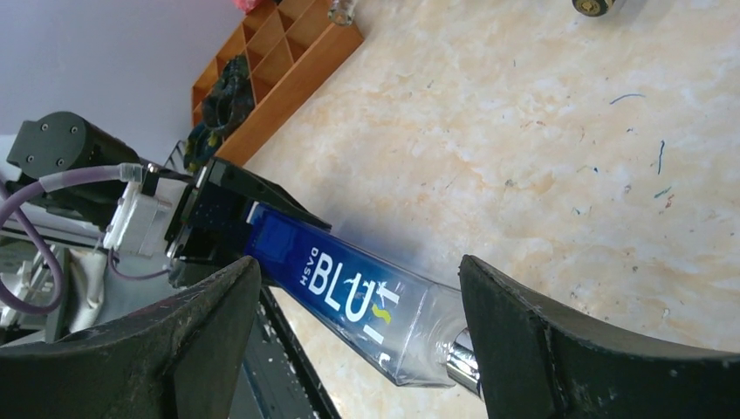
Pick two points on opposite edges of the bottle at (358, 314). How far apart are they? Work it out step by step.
Actual span ~ 5.6 cm
Edges: (346, 343), (383, 261)
Apparent span = sqrt((383 - 346)**2 + (343 - 261)**2) = 90 px
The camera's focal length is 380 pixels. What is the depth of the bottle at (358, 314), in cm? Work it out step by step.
Depth = focal length * actual span / apparent span = 380 * 5.6 / 90 = 23.6 cm
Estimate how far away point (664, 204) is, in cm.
24.5
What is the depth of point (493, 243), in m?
0.311
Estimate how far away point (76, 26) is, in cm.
64.3
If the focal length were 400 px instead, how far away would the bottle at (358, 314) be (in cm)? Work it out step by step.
Depth = focal length * actual span / apparent span = 400 * 5.6 / 90 = 24.9 cm
